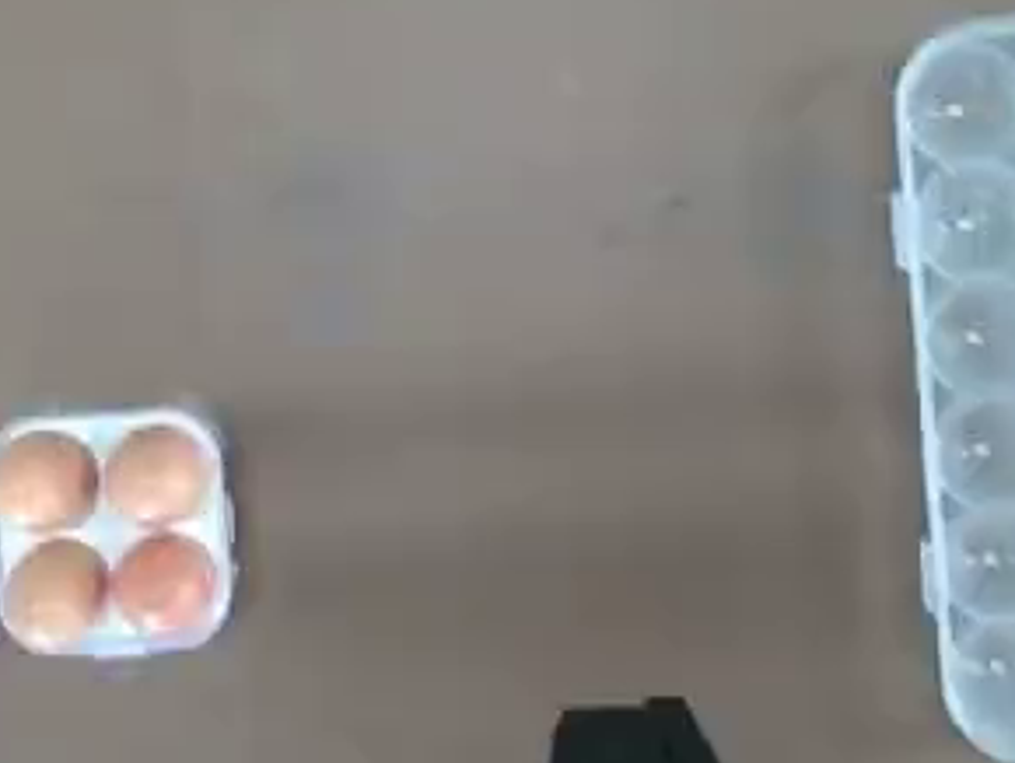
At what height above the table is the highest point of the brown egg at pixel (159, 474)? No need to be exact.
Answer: 4 centimetres
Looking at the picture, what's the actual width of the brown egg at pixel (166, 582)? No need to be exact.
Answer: 4 centimetres
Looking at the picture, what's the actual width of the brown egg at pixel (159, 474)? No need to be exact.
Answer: 4 centimetres
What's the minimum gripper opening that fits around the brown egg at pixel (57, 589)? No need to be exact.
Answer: 4 centimetres
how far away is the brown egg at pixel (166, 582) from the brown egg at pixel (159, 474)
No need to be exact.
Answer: 4 centimetres
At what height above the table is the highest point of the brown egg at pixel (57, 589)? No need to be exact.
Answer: 6 centimetres
